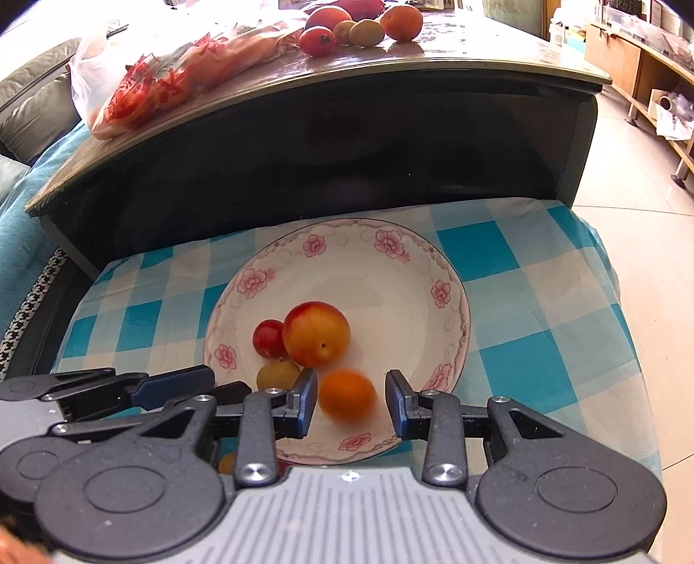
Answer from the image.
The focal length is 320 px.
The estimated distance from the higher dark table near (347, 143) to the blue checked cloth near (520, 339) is 19.4cm.
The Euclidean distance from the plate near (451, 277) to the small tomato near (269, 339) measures 12.7cm.
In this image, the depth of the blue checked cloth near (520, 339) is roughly 19.8cm.
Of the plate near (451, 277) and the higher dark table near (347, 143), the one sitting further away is the higher dark table.
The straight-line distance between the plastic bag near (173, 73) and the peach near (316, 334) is 25.0cm.
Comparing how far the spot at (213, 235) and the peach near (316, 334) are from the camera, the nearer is the peach near (316, 334).
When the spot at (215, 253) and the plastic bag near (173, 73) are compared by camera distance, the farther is the spot at (215, 253).
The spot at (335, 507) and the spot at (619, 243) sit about 78.3cm from each other.
